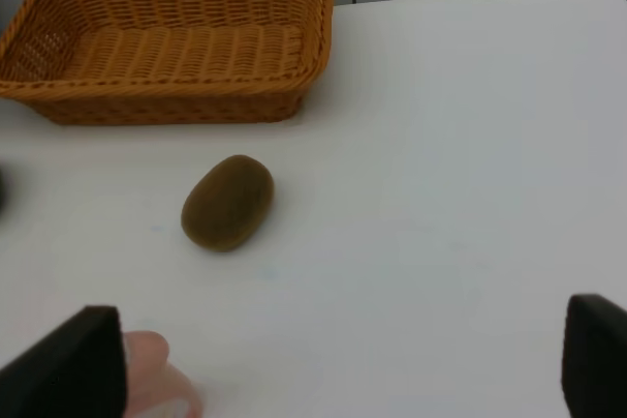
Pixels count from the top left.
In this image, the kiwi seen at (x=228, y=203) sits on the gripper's left.
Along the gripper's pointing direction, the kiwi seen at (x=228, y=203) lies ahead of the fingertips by 12.3 inches.
